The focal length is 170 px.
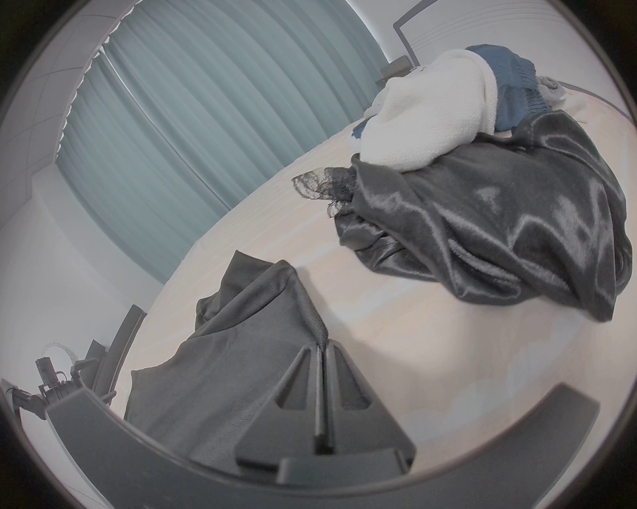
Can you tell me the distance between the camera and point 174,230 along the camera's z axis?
4.599ft

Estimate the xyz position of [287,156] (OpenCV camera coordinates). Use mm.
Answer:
(-227, -735, 1172)

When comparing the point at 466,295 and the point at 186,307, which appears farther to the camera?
the point at 186,307

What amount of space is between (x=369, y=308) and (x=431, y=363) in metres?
0.049

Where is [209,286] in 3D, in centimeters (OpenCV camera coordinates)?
(-21.4, 6.3, 30.2)

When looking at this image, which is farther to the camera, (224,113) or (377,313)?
(224,113)

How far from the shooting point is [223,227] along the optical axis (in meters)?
0.731

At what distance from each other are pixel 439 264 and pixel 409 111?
0.118 meters

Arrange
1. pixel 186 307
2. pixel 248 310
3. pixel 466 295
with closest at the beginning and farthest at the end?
pixel 466 295 → pixel 248 310 → pixel 186 307

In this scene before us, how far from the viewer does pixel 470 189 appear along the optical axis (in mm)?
71

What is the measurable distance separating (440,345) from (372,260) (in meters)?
0.069

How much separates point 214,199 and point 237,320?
148.9 centimetres

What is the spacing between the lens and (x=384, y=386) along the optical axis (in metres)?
0.070

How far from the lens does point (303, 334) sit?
0.364 feet

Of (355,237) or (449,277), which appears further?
(355,237)

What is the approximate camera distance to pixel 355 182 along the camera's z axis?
121 mm

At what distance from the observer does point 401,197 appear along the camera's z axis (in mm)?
90

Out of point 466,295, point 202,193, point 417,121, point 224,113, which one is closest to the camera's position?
point 466,295

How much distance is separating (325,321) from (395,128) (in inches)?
6.12

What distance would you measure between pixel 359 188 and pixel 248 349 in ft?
0.501

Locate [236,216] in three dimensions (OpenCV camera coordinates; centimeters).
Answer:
(-35.4, -16.5, 69.7)

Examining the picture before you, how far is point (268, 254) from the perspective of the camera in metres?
0.241

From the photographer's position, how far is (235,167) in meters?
1.168
